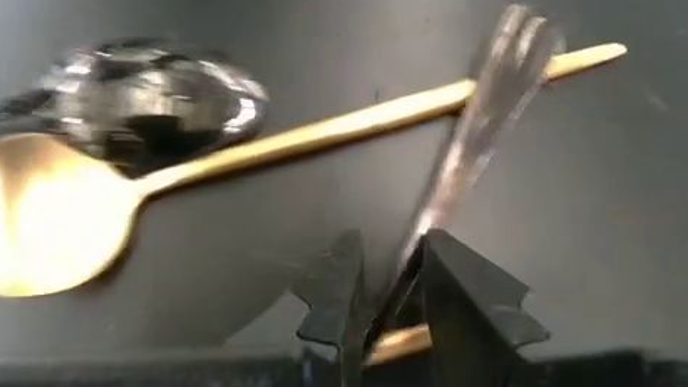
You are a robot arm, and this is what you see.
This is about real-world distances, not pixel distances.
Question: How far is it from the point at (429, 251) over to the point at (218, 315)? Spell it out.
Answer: six centimetres

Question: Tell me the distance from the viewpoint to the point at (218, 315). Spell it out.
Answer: twelve centimetres

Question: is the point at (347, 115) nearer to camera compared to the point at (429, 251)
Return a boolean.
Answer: false

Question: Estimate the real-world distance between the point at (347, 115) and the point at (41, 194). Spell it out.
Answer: eight centimetres

